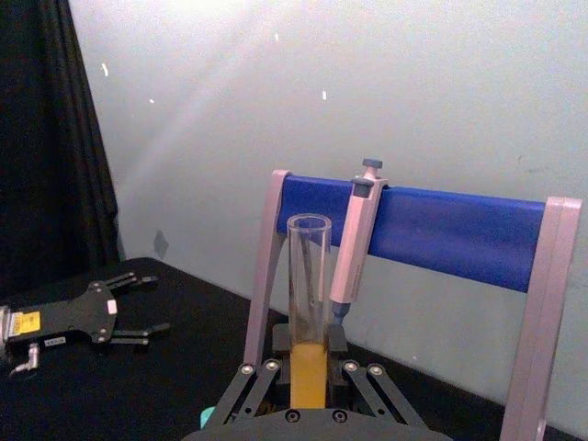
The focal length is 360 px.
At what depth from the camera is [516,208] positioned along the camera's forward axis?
27.1cm

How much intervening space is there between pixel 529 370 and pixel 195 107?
0.627m

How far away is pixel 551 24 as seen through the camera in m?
0.320

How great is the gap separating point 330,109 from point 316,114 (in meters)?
0.024

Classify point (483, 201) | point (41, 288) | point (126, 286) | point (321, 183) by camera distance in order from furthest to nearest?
point (41, 288)
point (126, 286)
point (321, 183)
point (483, 201)

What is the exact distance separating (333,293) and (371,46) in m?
0.295

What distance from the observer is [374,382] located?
0.132 metres

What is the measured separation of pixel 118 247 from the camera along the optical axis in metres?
1.021

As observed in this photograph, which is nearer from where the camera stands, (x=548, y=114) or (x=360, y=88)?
(x=548, y=114)

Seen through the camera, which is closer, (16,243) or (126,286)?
(126,286)

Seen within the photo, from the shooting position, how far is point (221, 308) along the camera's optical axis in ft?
2.169

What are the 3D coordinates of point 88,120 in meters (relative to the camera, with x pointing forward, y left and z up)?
(0.912, 0.516, 0.254)

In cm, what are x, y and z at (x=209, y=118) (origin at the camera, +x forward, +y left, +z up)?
(65.0, 14.7, 18.5)

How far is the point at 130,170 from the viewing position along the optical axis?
88.0 centimetres

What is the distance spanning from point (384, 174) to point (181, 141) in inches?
17.24

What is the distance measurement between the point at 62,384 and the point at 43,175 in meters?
0.614

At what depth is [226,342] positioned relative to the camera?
0.560 metres

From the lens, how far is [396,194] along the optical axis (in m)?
0.335

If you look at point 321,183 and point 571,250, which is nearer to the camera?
point 571,250

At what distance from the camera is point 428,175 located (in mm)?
423

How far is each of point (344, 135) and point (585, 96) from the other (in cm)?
25.1

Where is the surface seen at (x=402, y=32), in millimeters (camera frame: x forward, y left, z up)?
(402, -124, 211)

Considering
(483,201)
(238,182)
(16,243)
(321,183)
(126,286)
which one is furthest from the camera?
(16,243)
